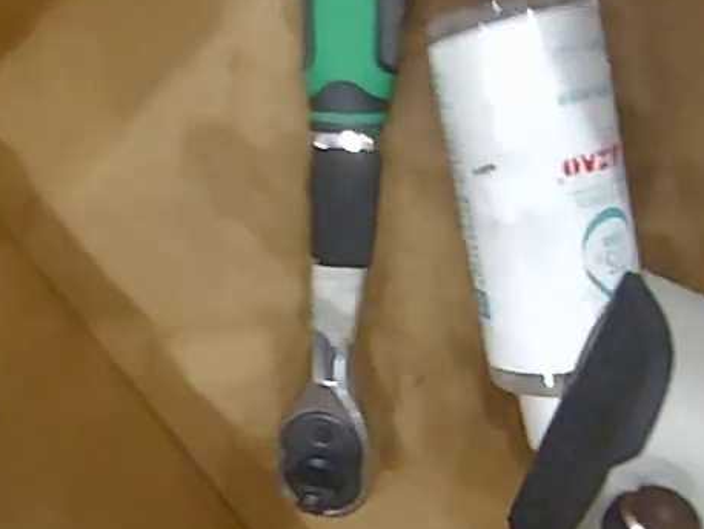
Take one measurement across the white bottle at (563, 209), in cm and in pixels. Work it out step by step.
Real size ≈ 4.0 cm
Edge pixels: (461, 227), (629, 198)
Size in pixels = √((629 − 461)² + (227 − 198)²) = 170 px
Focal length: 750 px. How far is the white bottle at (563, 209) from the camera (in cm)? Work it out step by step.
Depth = focal length × real size / size in pixels = 750 × 4.0 / 170 = 17.6 cm
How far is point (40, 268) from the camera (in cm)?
26.0
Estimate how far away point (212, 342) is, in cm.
24.7
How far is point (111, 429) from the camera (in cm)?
23.9
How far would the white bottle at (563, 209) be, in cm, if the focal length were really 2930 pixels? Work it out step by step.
Depth = focal length × real size / size in pixels = 2930 × 4.0 / 170 = 68.9 cm
